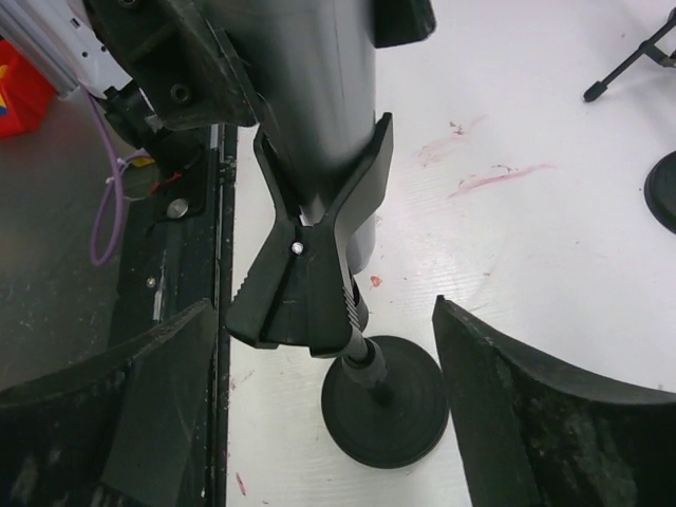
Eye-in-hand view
Q: Tell me the distance between the spot at (380,303) and the spot at (62,269). In m, please. Just the number.
A: 0.420
Q: Give me the direct distance from the spot at (387,490) to the spot at (481,343). In m, please. Just the number.
A: 0.285
Q: From where the camera is, is the spot at (481,343) the more distant one compared to the spot at (62,269)?
A: No
Q: How far from the camera would you say the spot at (380,303) is, in m? Just the number.
A: 0.409
Q: From where this photo was taken, how far away is the spot at (489,457), in m? Just the number.
A: 0.097
Q: How far is the spot at (191,411) from the spot at (256,359), in m? Just the number.
A: 0.295
